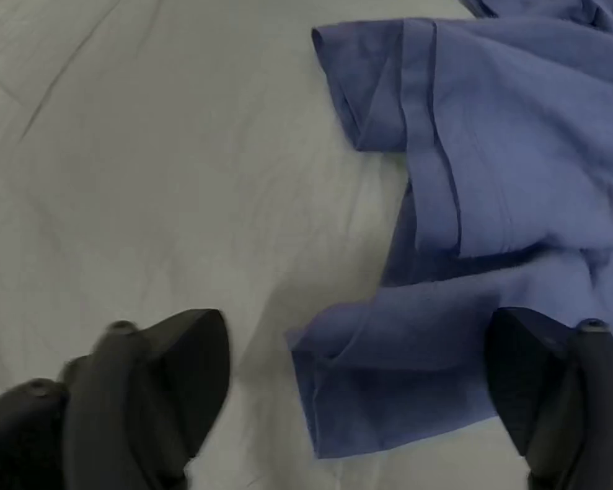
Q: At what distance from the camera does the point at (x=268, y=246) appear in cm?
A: 13.5 centimetres
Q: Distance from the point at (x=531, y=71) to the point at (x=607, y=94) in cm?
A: 6.0 centimetres
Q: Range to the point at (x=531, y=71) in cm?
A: 13.9 centimetres
